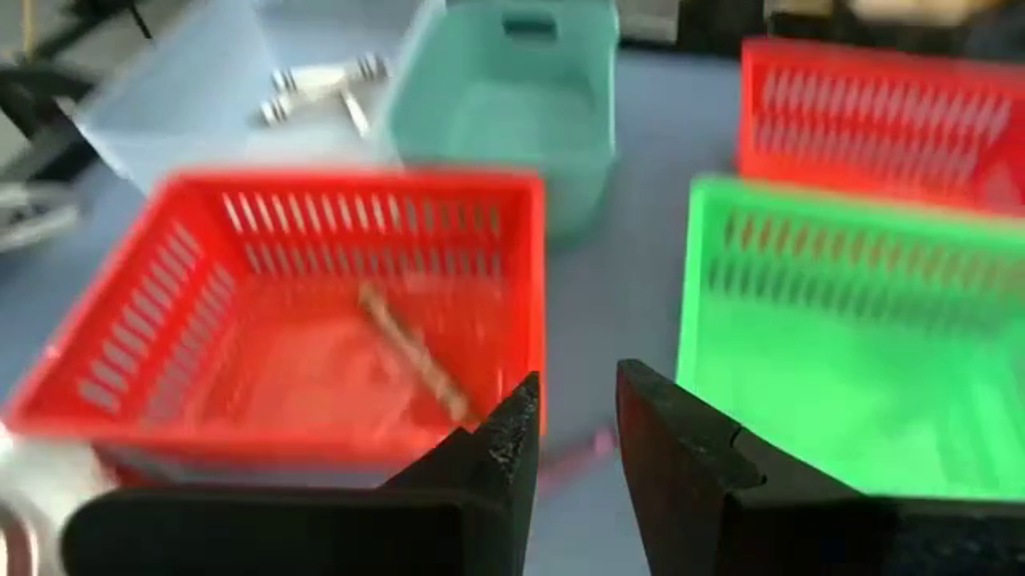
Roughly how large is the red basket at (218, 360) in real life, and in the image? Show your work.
Real span: about 15.1 cm
Edge pixels: (71, 317), (543, 317)
Span in pixels = 543 - 71 = 472 px
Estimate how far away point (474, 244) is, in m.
0.23
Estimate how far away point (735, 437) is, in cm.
7.0
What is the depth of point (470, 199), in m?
0.21
